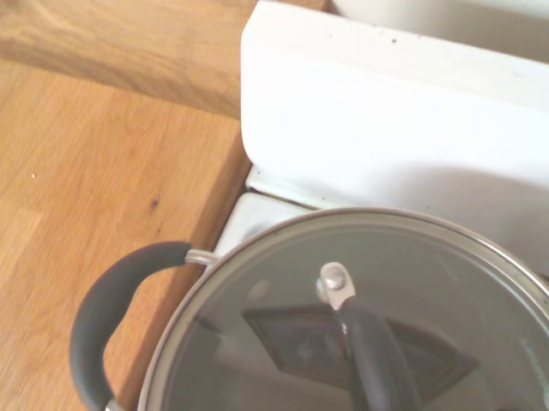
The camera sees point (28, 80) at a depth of 378 millimeters.
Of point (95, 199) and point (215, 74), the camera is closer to point (95, 199).
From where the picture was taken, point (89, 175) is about 340 millimeters away.
